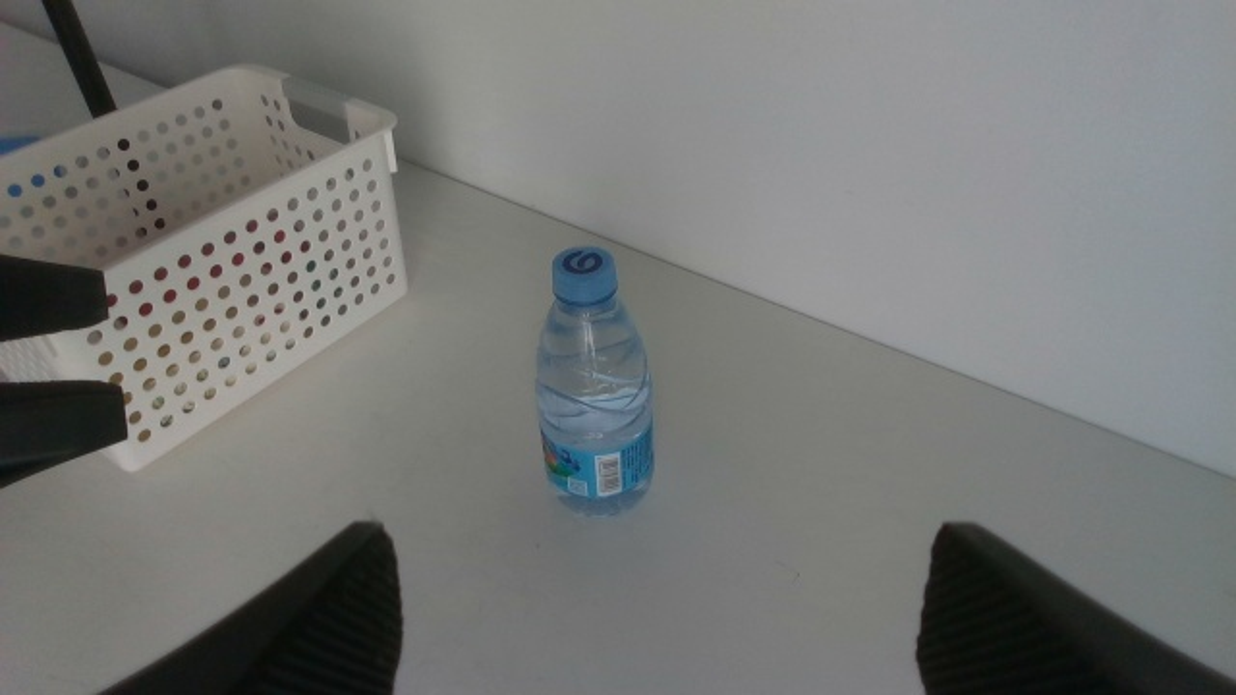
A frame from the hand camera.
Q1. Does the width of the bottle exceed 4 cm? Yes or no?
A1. yes

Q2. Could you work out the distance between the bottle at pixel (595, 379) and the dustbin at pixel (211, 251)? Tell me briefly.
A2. approx 25.3 cm

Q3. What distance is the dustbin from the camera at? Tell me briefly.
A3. 52.0 cm.

